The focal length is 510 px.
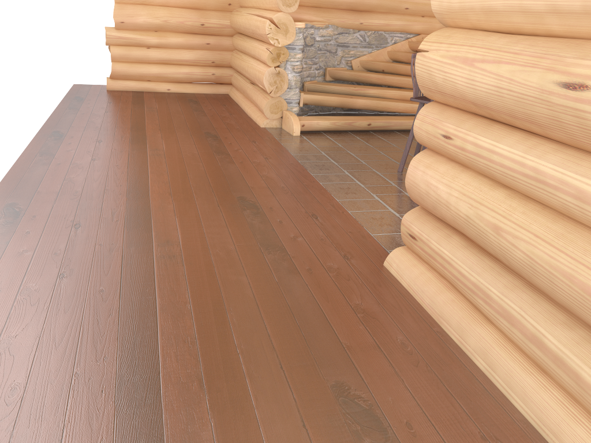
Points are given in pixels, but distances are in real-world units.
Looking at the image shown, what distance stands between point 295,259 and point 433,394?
59.0 inches

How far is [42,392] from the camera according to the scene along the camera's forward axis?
2.29m

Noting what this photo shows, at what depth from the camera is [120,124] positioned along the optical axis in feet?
23.6

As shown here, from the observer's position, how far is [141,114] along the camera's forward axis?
7.94 meters

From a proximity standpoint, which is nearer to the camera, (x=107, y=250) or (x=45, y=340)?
(x=45, y=340)

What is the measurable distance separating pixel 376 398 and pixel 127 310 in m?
1.48

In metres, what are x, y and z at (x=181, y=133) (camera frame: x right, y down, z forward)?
(-1.56, -1.20, 6.98)

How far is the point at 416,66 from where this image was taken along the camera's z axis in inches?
129

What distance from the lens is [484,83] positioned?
2.63m

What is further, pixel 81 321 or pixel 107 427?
pixel 81 321

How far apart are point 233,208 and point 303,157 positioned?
1968 mm

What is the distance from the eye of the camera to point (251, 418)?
2.23 m

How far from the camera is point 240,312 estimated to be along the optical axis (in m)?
3.00

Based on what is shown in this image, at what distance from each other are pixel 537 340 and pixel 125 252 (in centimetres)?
265

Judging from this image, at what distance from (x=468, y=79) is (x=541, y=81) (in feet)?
1.76

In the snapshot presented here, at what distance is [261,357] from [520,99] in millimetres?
1780

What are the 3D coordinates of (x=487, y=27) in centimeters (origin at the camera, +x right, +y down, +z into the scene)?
(107, -109, 286)

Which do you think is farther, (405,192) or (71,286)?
(405,192)

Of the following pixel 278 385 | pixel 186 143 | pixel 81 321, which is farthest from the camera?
pixel 186 143

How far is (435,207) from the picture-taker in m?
3.17

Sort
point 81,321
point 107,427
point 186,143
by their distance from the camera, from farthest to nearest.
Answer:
1. point 186,143
2. point 81,321
3. point 107,427

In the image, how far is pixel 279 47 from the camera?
7295mm

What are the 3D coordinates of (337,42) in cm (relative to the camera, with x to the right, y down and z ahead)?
(73, -307, 880)
